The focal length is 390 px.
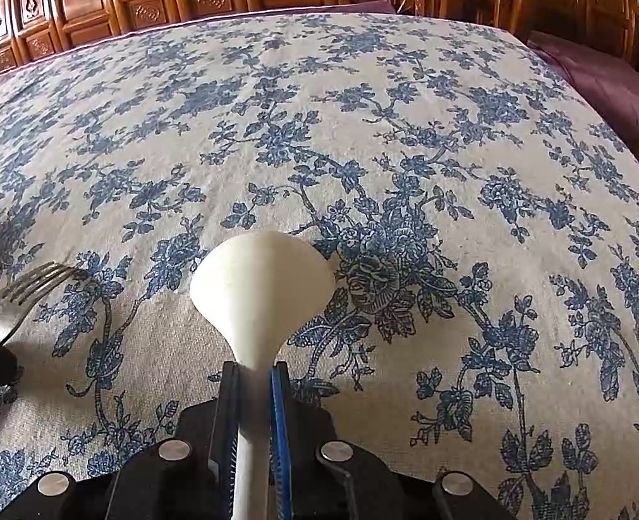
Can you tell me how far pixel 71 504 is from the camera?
53mm

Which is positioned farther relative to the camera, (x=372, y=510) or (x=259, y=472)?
(x=259, y=472)

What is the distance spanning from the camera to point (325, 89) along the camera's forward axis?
284 mm

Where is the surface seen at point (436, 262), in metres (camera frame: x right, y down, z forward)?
(0.051, 0.001, 0.165)

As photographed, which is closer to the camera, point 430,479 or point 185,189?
point 430,479

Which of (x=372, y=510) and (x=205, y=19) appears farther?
(x=205, y=19)

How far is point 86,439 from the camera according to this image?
0.365 feet

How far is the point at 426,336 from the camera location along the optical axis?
142 mm

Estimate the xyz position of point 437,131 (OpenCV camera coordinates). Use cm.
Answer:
(8.0, -8.4, 24.0)

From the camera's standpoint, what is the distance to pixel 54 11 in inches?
37.16

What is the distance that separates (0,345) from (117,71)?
0.368 meters

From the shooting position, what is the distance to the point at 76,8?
0.950m

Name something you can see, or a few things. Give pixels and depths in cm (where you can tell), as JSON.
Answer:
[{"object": "white plastic spoon", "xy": [263, 283], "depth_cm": 13.5}, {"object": "fork", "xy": [29, 288], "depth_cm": 15.4}, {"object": "purple cushioned bench", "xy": [623, 99]}]

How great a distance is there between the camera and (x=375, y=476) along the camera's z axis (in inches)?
2.83

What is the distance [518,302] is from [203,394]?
131mm

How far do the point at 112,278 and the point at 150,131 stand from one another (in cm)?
14.1

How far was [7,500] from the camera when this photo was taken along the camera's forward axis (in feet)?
0.292

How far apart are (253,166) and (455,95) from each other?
0.180m
